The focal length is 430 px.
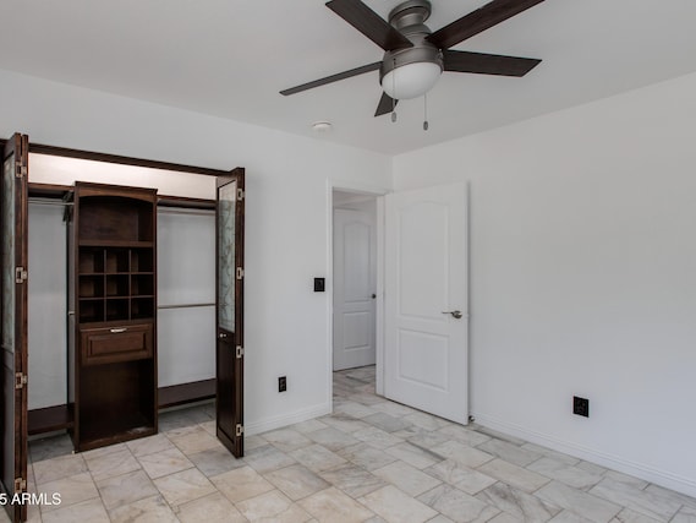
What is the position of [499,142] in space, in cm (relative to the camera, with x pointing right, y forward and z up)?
(123, 342, 96)

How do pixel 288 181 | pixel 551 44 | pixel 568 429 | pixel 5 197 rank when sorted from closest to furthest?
pixel 551 44 < pixel 5 197 < pixel 568 429 < pixel 288 181

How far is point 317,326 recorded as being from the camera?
12.5 feet

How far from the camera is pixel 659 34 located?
202cm

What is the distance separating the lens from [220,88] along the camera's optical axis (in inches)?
109

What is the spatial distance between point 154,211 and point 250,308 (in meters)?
1.05

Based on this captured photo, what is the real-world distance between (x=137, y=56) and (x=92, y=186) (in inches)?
46.2

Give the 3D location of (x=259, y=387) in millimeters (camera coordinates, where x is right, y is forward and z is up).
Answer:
(-706, 3491, -1015)

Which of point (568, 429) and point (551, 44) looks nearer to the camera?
point (551, 44)

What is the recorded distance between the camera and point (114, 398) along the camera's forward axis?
3564mm

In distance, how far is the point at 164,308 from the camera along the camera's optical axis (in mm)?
3834

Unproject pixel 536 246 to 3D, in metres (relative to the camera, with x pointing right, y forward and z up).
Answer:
(1.42, 3.17, 0.11)

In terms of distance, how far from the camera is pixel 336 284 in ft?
17.6

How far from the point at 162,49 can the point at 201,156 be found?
1036 millimetres

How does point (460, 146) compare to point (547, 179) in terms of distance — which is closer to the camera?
point (547, 179)

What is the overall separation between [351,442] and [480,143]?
8.55ft

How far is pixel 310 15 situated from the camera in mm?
1906

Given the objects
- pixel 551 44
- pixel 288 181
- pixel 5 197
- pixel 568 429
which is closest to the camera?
pixel 551 44

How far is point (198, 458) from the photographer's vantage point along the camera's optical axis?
300cm

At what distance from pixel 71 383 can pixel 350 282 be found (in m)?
3.08

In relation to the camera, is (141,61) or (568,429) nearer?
(141,61)

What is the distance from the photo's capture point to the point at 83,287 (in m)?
3.41

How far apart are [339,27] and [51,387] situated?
3.35 meters
